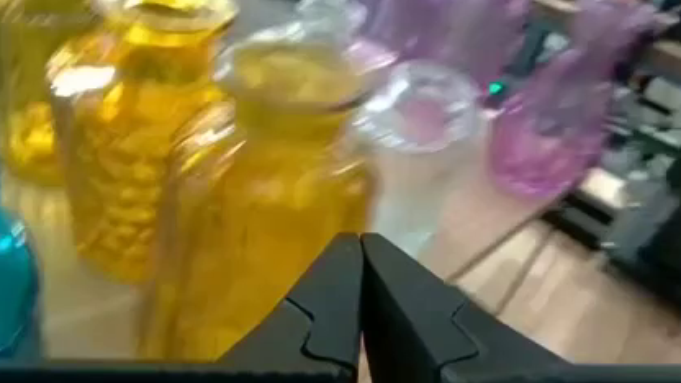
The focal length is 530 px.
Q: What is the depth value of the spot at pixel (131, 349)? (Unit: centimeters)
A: 17.3 centimeters.
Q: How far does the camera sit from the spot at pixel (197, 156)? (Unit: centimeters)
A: 12.8 centimeters.
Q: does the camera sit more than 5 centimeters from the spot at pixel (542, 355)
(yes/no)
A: Yes.
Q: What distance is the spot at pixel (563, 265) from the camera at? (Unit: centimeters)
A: 51.7 centimeters.
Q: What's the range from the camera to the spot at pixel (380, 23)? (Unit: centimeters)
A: 33.3 centimeters.
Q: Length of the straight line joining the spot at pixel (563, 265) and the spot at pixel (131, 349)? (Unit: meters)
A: 0.444 meters.
